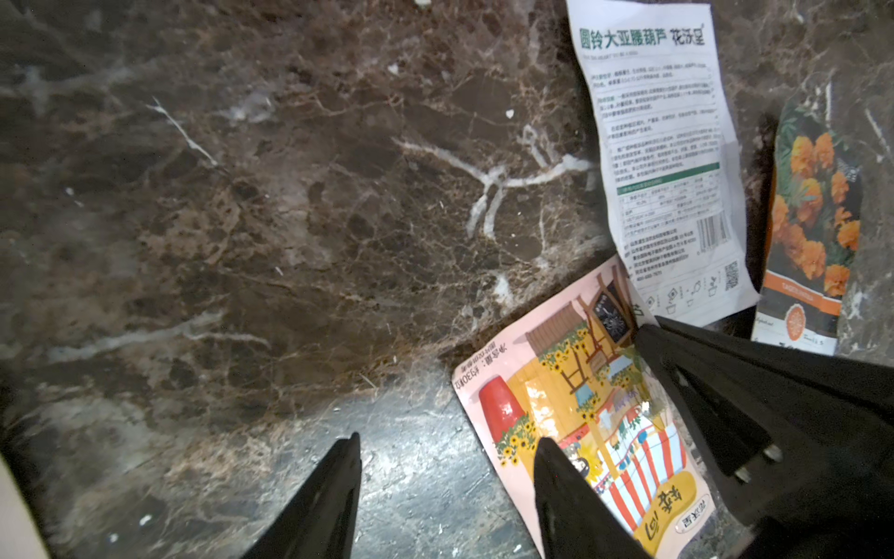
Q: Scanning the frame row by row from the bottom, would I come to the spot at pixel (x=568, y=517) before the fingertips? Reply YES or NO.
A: YES.
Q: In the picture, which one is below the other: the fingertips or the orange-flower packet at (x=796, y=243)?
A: In the picture, the fingertips are below the orange-flower packet at (x=796, y=243).
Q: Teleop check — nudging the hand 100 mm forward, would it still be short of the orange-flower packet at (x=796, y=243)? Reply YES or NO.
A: YES
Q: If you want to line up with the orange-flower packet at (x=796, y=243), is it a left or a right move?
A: I'm going with right.
